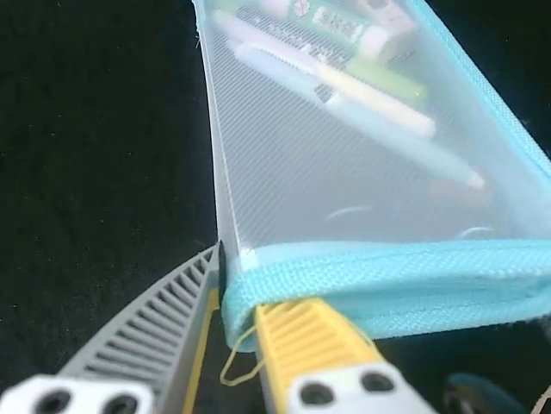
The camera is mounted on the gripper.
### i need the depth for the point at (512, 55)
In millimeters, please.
258 mm

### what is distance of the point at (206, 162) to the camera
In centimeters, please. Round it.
25 cm

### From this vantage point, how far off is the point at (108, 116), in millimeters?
252 mm

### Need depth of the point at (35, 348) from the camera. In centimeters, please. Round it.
26 cm

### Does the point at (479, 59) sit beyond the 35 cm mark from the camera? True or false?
False

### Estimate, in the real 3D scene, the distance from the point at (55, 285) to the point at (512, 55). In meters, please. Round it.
0.34 m

